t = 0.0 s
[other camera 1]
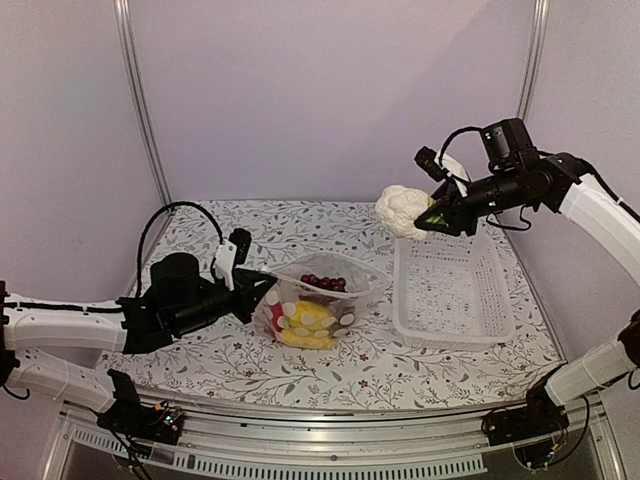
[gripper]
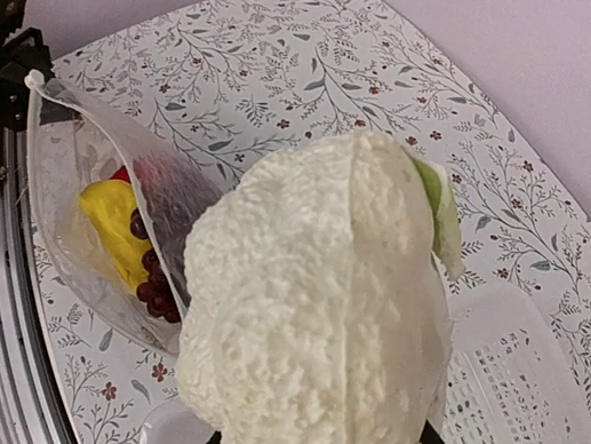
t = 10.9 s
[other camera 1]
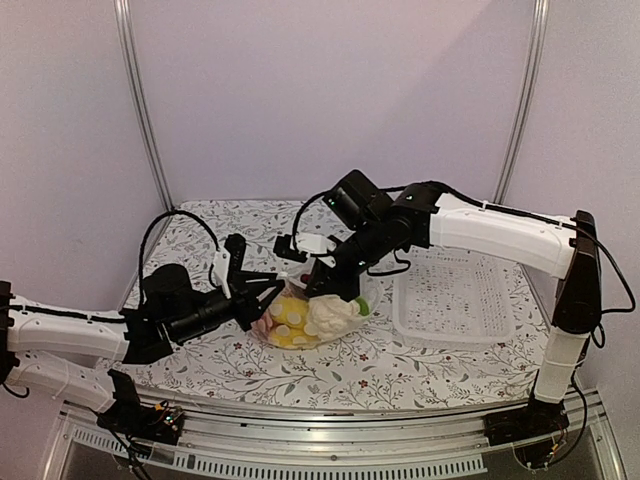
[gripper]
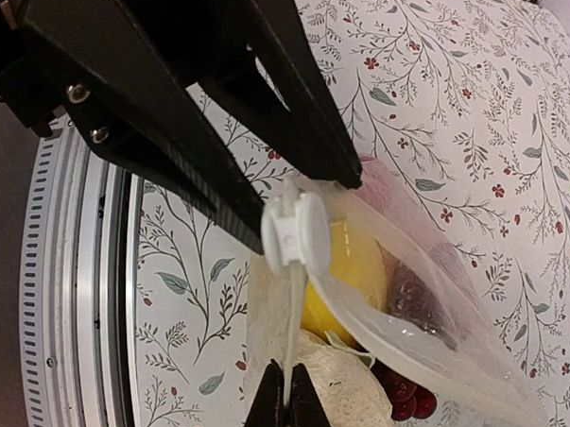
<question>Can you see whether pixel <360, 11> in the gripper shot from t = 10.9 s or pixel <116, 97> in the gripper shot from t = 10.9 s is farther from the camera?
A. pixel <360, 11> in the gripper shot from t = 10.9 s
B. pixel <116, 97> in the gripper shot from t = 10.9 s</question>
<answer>A. pixel <360, 11> in the gripper shot from t = 10.9 s</answer>
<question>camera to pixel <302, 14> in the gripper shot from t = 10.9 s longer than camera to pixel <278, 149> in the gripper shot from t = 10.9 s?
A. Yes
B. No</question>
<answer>A. Yes</answer>
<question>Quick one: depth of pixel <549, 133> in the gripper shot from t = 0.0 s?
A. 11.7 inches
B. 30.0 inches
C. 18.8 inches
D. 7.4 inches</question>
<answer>C. 18.8 inches</answer>
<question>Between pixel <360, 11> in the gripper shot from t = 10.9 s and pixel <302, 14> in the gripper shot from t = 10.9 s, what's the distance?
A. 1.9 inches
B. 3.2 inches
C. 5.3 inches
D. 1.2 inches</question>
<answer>B. 3.2 inches</answer>
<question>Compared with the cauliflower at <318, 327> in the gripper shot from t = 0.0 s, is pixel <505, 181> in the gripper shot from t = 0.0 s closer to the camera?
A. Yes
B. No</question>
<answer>B. No</answer>
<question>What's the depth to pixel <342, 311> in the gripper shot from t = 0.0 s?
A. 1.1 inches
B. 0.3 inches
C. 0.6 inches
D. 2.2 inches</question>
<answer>D. 2.2 inches</answer>
